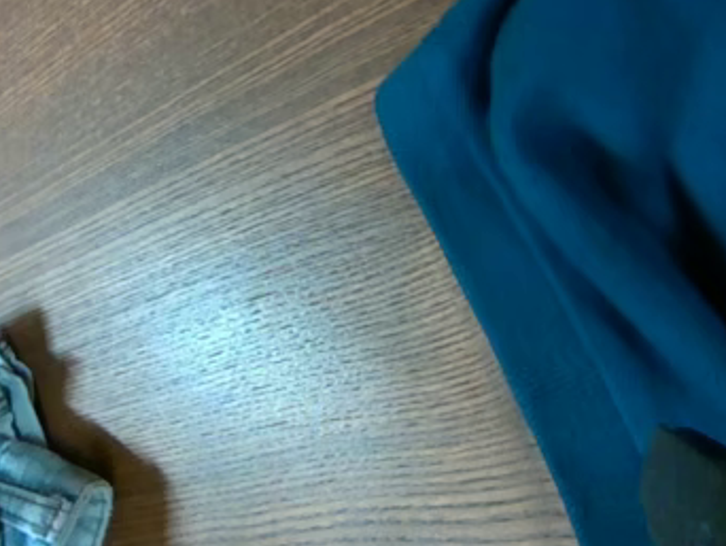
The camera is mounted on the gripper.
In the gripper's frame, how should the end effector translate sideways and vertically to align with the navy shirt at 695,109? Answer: 6.7 cm right; 3.5 cm up
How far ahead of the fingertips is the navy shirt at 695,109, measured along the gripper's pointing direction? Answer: 4.9 cm
